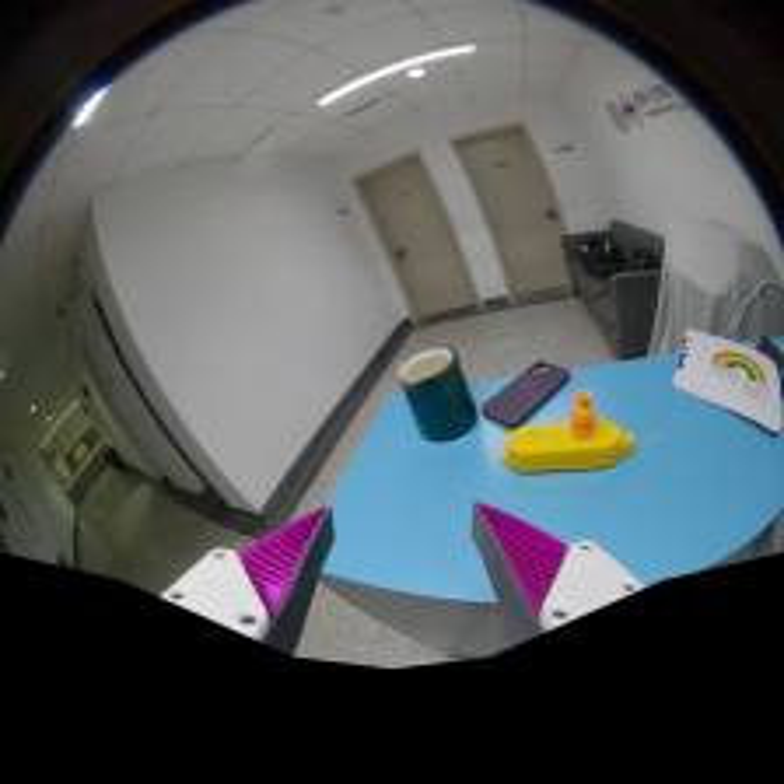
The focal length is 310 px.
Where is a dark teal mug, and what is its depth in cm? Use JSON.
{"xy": [435, 393], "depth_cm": 42.8}
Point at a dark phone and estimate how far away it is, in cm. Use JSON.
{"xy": [530, 393], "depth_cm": 45.8}
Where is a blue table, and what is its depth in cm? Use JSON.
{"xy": [439, 509], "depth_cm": 36.6}
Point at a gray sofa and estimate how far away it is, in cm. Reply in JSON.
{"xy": [624, 288], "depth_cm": 120.6}
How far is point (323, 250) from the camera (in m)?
2.632
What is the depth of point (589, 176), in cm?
206.5
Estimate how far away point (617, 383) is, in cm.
40.0
